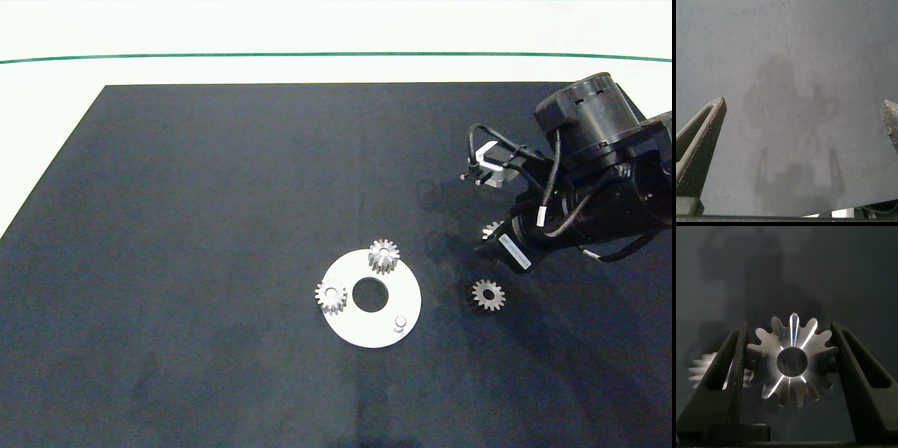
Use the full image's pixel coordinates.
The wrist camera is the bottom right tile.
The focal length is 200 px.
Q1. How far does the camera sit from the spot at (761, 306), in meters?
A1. 0.167 meters.

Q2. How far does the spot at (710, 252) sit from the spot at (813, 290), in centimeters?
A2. 8.6 centimeters.

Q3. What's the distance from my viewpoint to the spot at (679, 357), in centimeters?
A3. 17.0 centimeters.

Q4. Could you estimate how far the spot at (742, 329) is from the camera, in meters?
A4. 0.104 meters.

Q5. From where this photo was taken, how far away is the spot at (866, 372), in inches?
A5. 3.6 inches.

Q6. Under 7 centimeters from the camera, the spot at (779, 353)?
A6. No.

